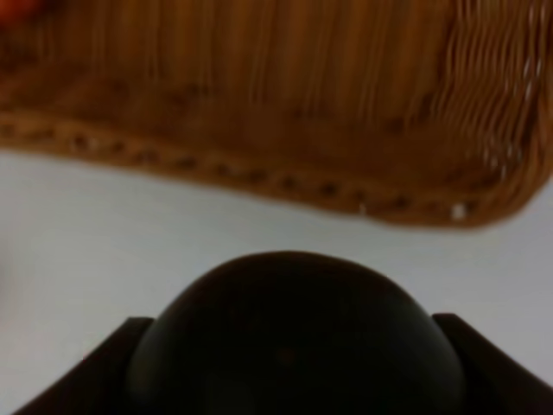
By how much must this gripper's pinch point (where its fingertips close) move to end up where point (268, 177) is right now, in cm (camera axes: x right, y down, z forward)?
(-0.7, -4.3, 9.6)

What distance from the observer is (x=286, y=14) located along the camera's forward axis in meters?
0.252

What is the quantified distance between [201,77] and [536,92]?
0.151 meters

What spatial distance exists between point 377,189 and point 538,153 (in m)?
0.068

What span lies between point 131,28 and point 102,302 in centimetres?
13.5

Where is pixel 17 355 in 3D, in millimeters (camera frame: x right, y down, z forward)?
(-133, 75, 271)

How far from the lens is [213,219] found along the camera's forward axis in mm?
270

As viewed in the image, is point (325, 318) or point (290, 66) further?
point (290, 66)

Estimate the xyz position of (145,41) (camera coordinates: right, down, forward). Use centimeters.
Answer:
(-6.2, -7.9, 24.9)

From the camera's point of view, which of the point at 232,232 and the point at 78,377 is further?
the point at 232,232

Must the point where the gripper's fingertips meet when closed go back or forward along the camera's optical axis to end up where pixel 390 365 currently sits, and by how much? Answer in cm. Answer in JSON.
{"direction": "back", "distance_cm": 3.2}

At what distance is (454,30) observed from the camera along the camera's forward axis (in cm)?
25.9

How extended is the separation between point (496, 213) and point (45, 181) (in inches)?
8.30

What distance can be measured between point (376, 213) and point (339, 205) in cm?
1.6

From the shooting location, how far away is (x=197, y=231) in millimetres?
270

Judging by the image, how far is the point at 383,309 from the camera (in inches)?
3.79

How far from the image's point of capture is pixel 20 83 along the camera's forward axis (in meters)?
0.223

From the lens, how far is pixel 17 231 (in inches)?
10.40

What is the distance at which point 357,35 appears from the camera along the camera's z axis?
0.257 m

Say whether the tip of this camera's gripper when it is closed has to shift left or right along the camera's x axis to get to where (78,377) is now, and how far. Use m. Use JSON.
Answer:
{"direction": "left", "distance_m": 0.039}

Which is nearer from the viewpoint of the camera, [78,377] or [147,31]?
[78,377]

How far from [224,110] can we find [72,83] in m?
0.067

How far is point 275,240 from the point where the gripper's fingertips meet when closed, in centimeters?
15.3

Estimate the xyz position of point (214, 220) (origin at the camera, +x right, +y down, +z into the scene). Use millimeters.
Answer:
(-33, 6, 270)

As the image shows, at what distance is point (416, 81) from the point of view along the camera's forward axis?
262 mm
